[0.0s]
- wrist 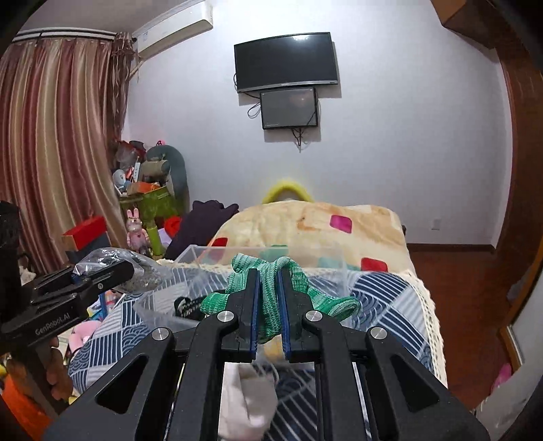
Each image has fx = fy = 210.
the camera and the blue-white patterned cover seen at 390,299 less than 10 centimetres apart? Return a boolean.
False

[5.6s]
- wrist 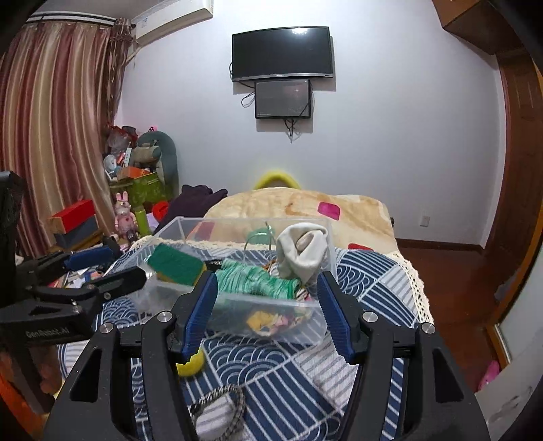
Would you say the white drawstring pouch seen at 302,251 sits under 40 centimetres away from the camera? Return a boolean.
True

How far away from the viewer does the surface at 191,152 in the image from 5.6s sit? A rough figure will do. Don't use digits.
One hundred sixty-three centimetres

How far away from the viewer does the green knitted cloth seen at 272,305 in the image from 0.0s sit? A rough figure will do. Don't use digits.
Ten centimetres

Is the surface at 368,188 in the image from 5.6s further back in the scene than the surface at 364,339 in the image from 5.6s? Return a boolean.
True

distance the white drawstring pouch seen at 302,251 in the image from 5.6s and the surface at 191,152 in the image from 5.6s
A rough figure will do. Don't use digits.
One hundred sixty-seven centimetres

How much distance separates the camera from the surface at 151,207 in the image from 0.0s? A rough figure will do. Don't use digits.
One hundred forty-four centimetres

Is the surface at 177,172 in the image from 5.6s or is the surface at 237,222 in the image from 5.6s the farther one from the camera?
The surface at 177,172 in the image from 5.6s

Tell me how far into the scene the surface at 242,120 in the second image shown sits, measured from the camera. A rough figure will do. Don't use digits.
One hundred forty-three centimetres

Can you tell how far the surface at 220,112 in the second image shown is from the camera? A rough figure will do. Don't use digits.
One hundred forty-four centimetres

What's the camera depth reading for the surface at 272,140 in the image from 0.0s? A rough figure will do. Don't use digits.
One hundred forty-five centimetres

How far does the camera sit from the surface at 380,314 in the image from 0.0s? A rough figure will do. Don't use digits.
Twenty-two centimetres

